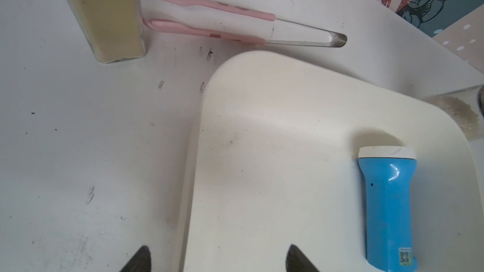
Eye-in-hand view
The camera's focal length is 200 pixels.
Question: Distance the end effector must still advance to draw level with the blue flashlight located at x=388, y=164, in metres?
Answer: 0.11

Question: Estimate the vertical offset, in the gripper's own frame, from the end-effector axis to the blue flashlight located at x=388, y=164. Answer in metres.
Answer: down by 0.02

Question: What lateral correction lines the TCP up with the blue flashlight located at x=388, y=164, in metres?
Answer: right by 0.17

